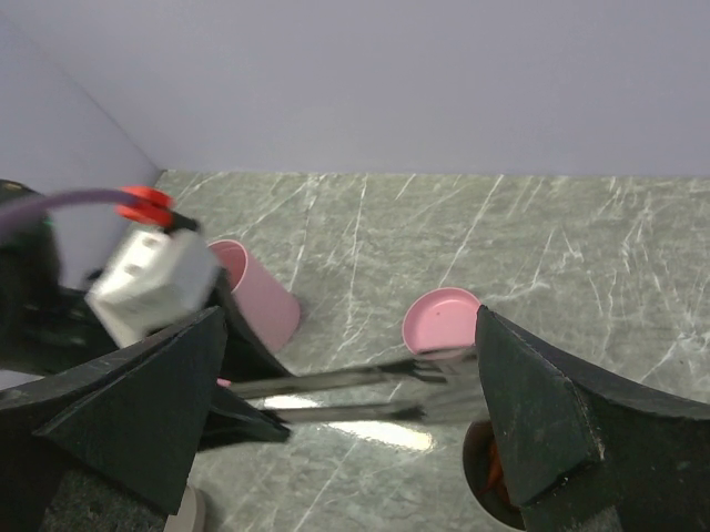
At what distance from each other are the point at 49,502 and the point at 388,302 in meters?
0.592

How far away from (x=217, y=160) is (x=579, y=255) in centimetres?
73.2

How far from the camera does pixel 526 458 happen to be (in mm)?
102

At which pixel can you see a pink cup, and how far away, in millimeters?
[261,305], 603 millimeters

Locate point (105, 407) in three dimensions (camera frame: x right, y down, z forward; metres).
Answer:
(-0.049, 0.027, 0.082)

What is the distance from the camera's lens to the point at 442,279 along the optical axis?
646 millimetres

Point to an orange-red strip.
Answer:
(496, 479)

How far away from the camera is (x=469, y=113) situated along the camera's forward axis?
0.638 meters

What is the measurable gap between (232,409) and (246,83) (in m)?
0.603

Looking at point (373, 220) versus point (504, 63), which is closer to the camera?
point (504, 63)

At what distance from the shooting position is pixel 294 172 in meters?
0.882

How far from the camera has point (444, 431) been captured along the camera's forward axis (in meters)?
0.534

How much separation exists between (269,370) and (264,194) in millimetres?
598

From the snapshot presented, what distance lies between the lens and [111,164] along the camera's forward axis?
950 mm

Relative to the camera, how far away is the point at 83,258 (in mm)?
911

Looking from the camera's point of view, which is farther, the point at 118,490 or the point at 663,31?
the point at 663,31

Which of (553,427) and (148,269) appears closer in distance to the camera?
(553,427)

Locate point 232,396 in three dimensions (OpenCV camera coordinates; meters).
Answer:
(-0.085, 0.086, 0.282)

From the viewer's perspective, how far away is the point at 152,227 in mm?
225
